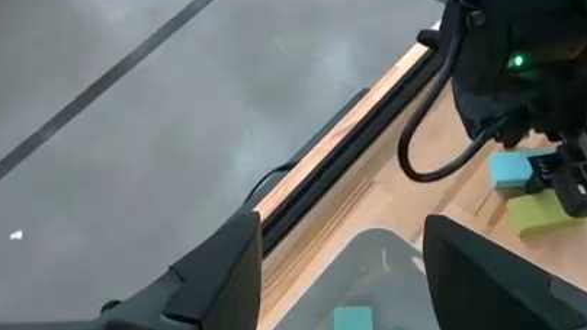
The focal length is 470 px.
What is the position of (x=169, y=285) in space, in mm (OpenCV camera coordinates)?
(-19, 18, 72)

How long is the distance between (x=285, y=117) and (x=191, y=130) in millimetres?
334

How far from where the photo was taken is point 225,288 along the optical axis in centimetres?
7.4

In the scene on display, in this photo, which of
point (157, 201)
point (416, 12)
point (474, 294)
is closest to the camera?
point (474, 294)

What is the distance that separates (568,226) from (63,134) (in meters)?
1.747

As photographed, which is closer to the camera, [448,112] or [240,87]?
[448,112]

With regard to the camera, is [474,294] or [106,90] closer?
[474,294]

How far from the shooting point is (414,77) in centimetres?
49.6

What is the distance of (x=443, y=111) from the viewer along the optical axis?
480 mm

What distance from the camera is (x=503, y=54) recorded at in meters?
0.265

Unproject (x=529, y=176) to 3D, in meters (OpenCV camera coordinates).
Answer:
(0.212, 0.010, 0.413)

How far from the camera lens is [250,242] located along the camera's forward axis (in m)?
0.090

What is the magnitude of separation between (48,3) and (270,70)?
1.203 metres

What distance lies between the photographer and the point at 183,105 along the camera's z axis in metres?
1.702

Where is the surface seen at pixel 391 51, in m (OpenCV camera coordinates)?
(0.342, -0.394, 1.615)

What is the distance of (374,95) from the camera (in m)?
0.498

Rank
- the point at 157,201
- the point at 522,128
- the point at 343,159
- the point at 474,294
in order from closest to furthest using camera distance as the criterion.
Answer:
the point at 474,294 < the point at 522,128 < the point at 343,159 < the point at 157,201

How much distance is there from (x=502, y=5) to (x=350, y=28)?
59.72 inches

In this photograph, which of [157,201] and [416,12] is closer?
[157,201]

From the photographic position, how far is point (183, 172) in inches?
61.54

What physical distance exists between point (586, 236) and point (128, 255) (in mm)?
1325

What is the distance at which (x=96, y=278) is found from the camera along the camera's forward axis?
1446 mm

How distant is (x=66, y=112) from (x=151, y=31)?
1.522 feet
